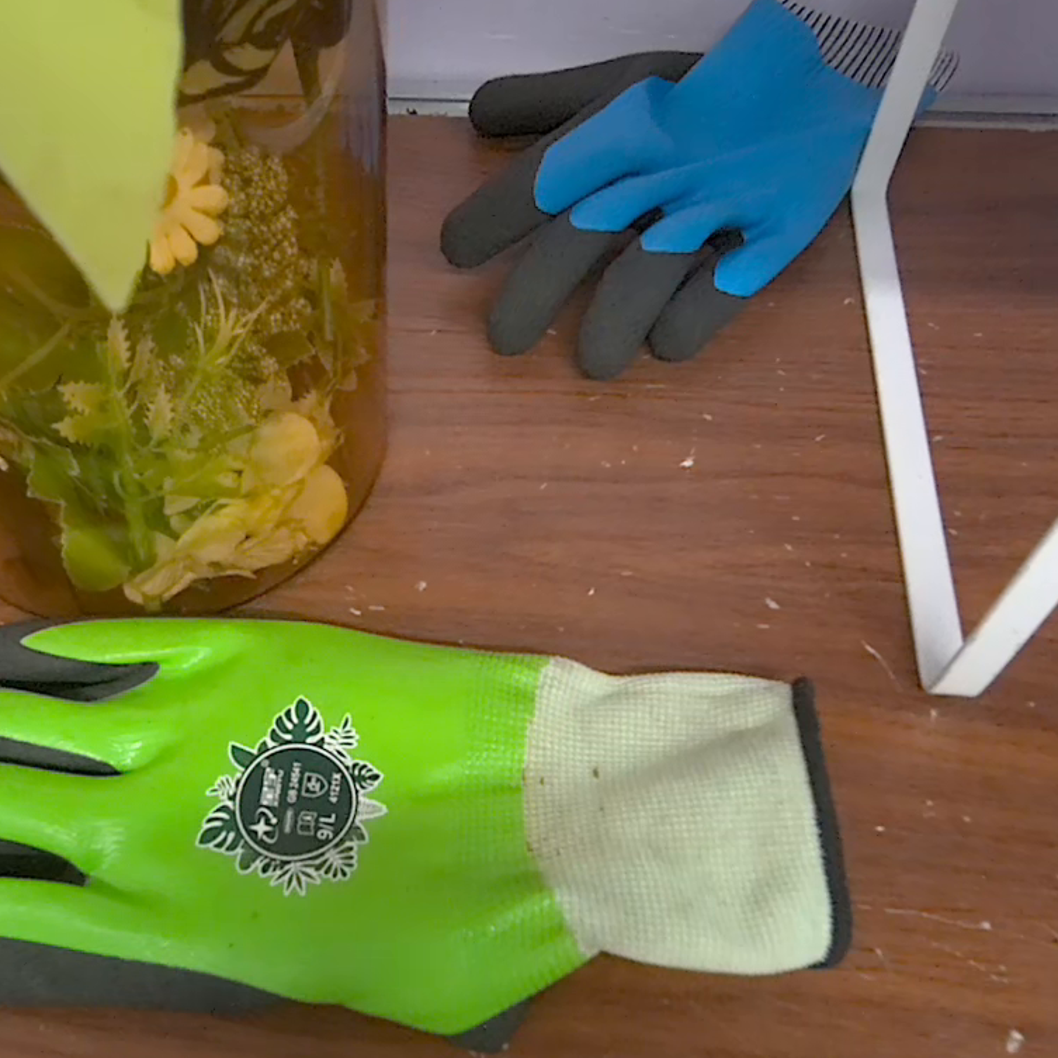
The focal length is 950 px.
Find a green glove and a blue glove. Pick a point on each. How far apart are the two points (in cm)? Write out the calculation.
Green glove: at (208, 812), depth ≈ 21.9 cm
Blue glove: at (696, 163), depth ≈ 31.7 cm
Gap in the image plane ≈ 23.8 cm
Depth gap = 31.7 - 21.9 = 9.8 cm
Straight-line distance = √(gap in the image plane² + depth gap²) = √(23.8² + 9.8²) = 25.7 cm
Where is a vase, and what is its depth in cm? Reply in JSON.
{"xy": [134, 455], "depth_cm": 21.6}
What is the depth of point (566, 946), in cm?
19.6
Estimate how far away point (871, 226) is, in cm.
33.0
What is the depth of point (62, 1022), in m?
0.22
